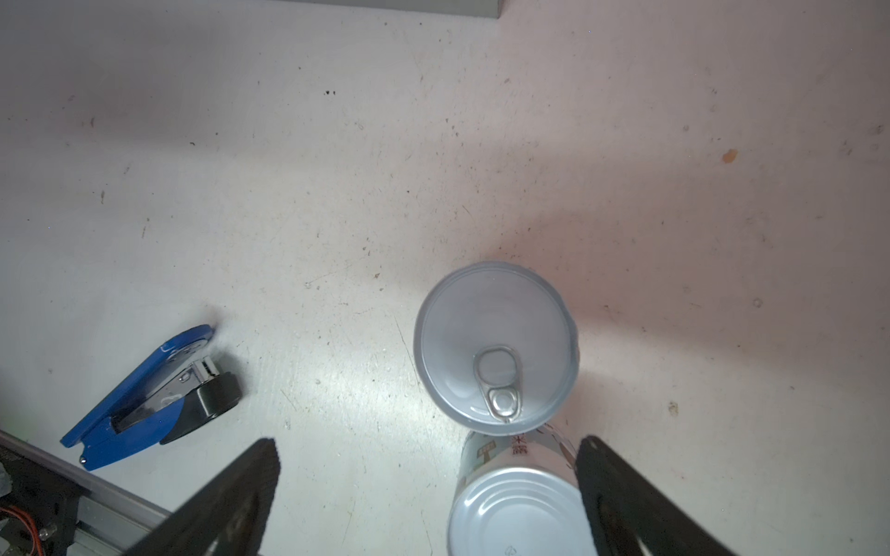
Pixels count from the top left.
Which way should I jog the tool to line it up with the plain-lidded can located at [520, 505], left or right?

right

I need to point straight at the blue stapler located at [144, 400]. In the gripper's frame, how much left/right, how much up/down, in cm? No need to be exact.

left by 22 centimeters, down by 10 centimeters

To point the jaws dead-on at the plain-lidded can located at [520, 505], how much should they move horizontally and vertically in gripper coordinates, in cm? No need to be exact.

right by 4 centimeters, down by 6 centimeters

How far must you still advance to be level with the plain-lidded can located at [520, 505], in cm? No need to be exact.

2 centimeters

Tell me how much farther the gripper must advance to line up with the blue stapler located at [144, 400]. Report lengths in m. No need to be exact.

0.12 meters

